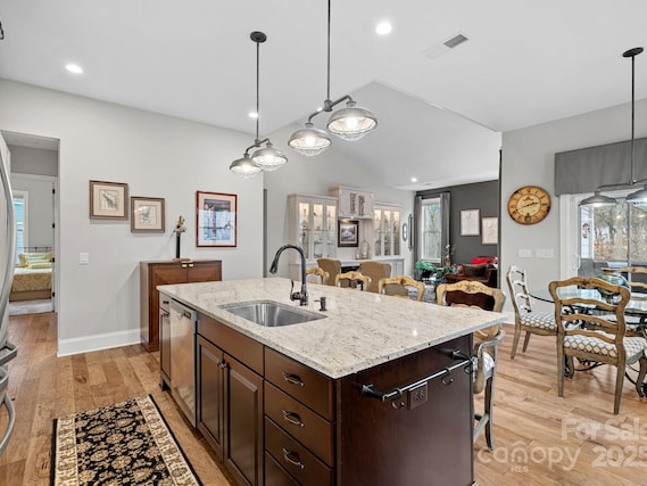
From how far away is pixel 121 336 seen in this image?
4098 mm

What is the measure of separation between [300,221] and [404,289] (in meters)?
3.93

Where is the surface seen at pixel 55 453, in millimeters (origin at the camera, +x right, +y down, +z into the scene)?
(-1610, 1261, 2017)

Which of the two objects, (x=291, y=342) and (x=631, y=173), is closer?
(x=291, y=342)

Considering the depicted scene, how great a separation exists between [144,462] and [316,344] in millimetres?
1454

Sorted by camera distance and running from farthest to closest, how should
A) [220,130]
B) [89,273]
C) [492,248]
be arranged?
[492,248] > [220,130] > [89,273]

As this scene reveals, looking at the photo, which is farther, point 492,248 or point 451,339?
point 492,248

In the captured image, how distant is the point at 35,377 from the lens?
3.13 metres

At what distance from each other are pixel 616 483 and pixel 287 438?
1.83 m

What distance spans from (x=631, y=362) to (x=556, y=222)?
8.53 feet

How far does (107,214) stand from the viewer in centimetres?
401

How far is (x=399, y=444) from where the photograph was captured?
131 centimetres

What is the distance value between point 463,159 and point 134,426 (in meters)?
6.85

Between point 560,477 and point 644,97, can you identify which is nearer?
point 560,477

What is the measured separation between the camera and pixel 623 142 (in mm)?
4082

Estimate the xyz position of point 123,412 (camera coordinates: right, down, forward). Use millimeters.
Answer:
(-1464, 1239, 2472)

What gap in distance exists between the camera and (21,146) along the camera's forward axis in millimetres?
4873

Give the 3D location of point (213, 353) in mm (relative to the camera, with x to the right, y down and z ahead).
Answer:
(-609, 608, 1876)

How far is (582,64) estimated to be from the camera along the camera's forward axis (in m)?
3.30

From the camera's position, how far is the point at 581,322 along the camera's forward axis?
3431mm

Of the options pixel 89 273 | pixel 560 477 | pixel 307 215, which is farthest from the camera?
pixel 307 215

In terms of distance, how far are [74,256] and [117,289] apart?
1.94ft

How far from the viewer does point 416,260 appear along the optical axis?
9.62m
